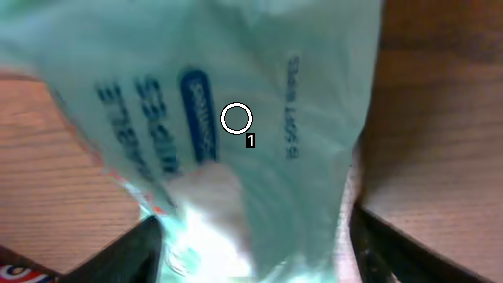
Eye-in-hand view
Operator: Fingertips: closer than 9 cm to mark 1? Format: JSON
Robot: {"estimate": true}
